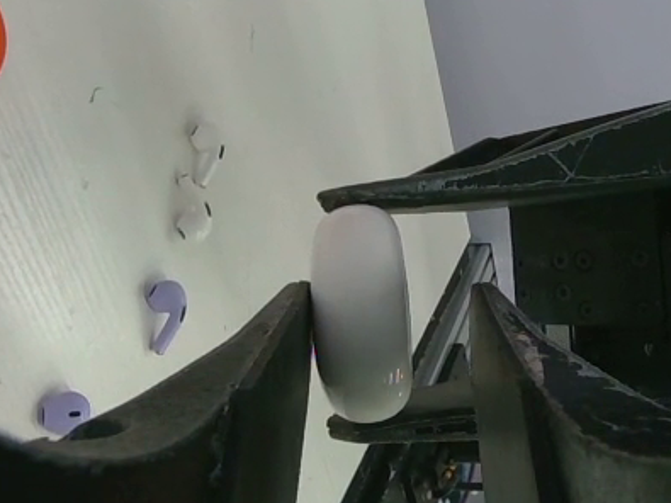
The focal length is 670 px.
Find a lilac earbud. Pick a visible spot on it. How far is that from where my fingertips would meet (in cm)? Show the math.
Where the fingertips would meet: at (389, 290), depth ≈ 14.9 cm
Lilac earbud: at (163, 298), depth ≈ 29.7 cm
Forward = object depth − fingertip depth = 29.7 − 14.9 = 14.8 cm
Right of the fingertips ≈ -10.4 cm
Down from the fingertips ≈ 2.3 cm
Distance = √(forward² + right² + down²) = √(14.8² + (-10.4)² + 2.3²) = 18.2 cm
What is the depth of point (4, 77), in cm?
23.9
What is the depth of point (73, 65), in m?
0.269
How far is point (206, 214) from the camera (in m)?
0.323
